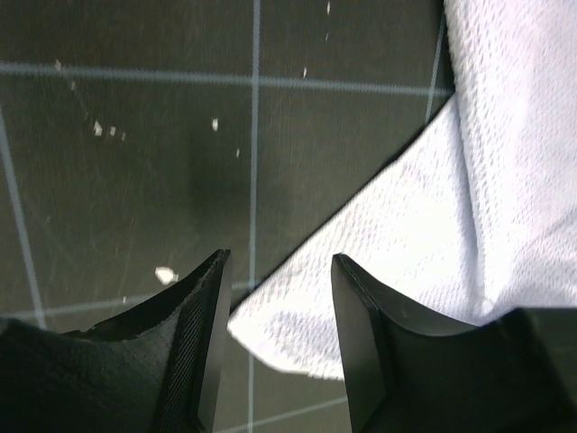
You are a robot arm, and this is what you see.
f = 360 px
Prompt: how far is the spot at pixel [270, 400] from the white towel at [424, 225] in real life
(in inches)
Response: The straight-line distance between the white towel at [424, 225] and the spot at pixel [270, 400] is 6.1 in.

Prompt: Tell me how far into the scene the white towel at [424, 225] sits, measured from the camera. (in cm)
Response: From the viewpoint of this photo, the white towel at [424, 225] is 23.2 cm away.

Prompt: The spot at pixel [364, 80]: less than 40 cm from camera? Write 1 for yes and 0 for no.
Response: 1

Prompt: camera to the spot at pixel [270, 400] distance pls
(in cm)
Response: The estimated depth of the spot at pixel [270, 400] from the camera is 23.6 cm.

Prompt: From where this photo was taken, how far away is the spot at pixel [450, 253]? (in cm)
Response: From the viewpoint of this photo, the spot at pixel [450, 253] is 25.0 cm away.

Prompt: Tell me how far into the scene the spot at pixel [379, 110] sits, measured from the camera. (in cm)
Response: The camera sees the spot at pixel [379, 110] at a depth of 19.5 cm.

